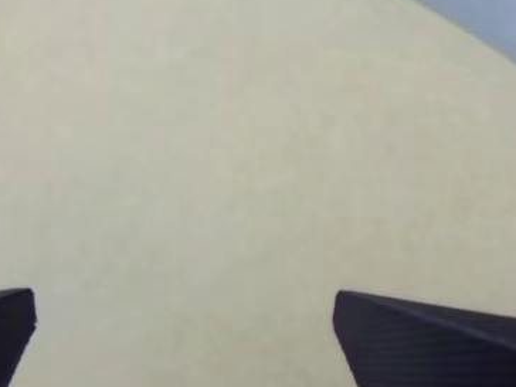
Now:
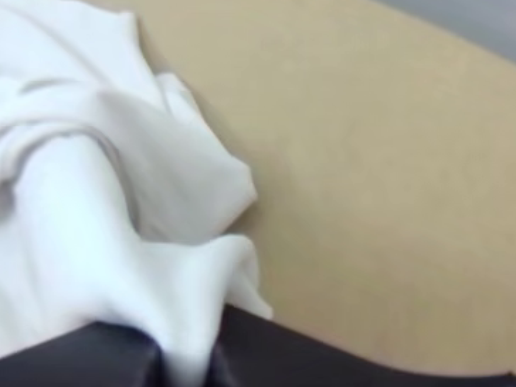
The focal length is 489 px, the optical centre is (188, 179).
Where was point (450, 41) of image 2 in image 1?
[480, 50]
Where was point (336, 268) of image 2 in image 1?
[367, 255]
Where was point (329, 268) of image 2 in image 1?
[360, 255]
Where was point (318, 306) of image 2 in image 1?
[348, 291]
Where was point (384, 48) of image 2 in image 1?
[420, 49]
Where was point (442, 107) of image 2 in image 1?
[472, 111]
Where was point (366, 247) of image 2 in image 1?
[396, 237]
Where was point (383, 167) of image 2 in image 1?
[415, 162]
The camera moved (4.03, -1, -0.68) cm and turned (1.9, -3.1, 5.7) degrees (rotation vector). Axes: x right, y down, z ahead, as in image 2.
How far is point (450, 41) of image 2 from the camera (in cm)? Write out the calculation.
In image 1: (480, 50)
Lens distortion: too large to triangulate
Estimated depth ≈ 34.2 cm
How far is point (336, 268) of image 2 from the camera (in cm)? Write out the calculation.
In image 1: (367, 255)
Lens distortion: too large to triangulate
Estimated depth ≈ 28.4 cm
